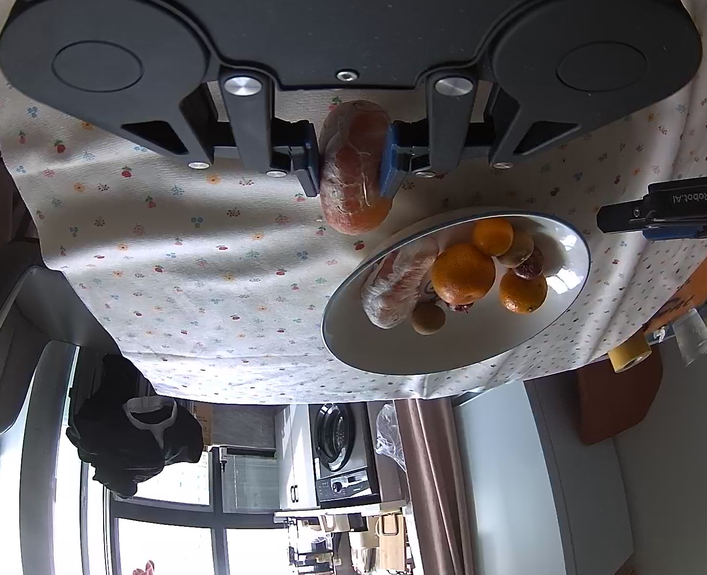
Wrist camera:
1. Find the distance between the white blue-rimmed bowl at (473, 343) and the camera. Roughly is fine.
33 centimeters.
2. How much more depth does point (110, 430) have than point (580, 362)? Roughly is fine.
29 centimeters.
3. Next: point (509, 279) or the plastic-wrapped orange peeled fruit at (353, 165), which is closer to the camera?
The plastic-wrapped orange peeled fruit at (353, 165).
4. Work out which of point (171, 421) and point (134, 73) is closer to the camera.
Point (134, 73).
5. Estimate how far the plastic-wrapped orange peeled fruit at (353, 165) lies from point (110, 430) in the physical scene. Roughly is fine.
111 centimeters.
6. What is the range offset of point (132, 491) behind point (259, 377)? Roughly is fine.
47 centimeters.
